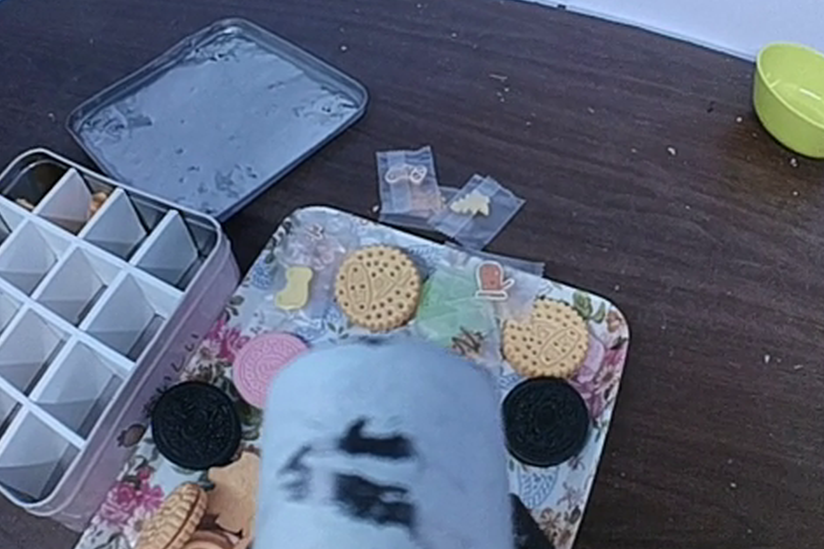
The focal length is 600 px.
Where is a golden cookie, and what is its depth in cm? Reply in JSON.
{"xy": [378, 278], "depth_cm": 32.4}
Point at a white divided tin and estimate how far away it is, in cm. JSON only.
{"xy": [60, 305], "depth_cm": 29.6}
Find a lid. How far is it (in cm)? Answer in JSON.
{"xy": [228, 111], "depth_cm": 44.6}
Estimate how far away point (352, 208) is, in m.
0.38
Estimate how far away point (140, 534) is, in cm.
24.0
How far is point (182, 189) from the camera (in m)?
0.40
